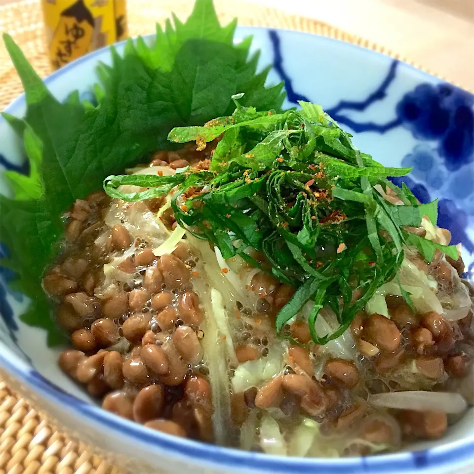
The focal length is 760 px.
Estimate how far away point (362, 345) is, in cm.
19.8
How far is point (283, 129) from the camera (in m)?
0.211
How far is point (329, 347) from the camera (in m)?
0.199
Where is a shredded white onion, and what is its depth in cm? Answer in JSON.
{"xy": [420, 401], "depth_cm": 19.7}
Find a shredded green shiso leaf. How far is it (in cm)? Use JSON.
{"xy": [294, 205], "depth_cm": 19.6}
